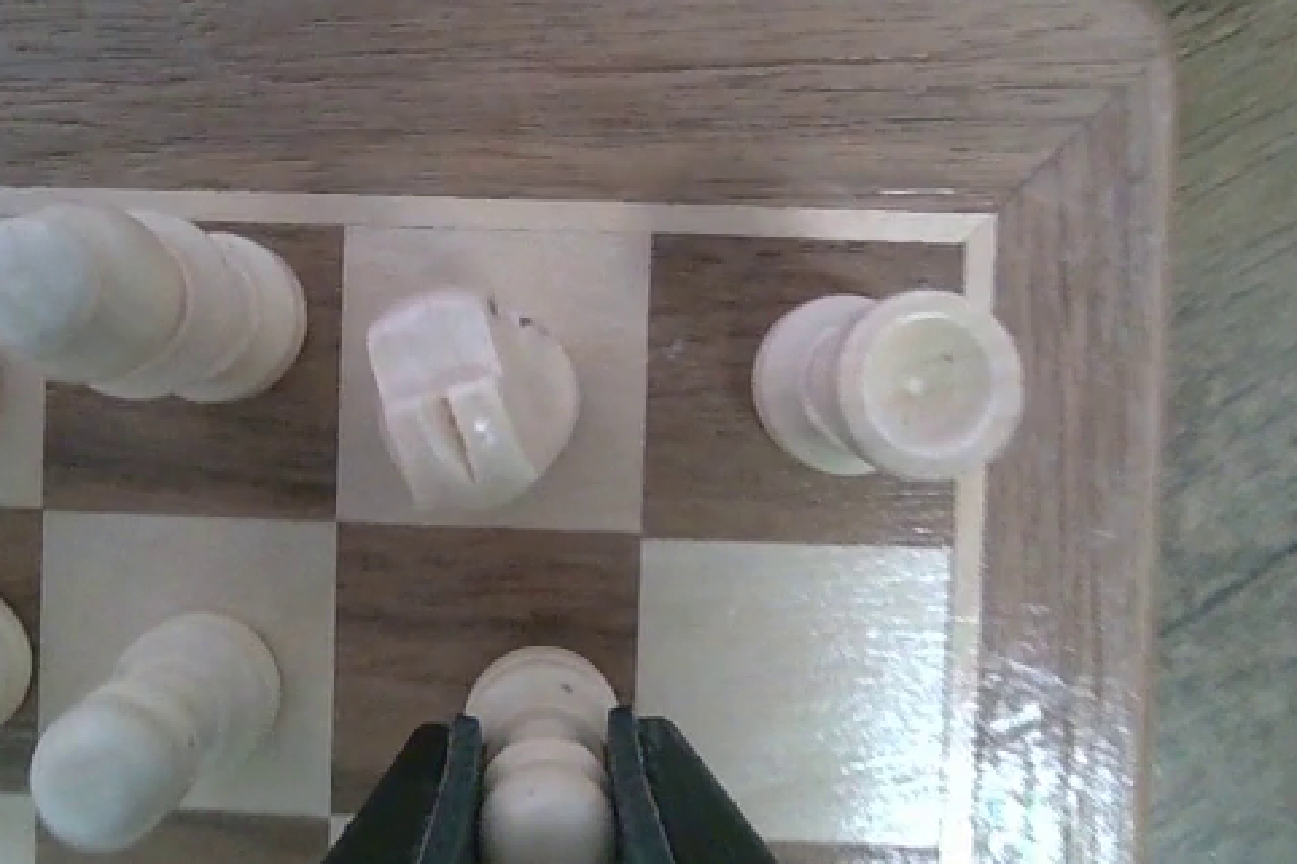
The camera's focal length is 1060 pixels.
the pawn near (187, 703) grip opening: 1.1 centimetres
the board near (657, 160) camera depth: 10.5 centimetres
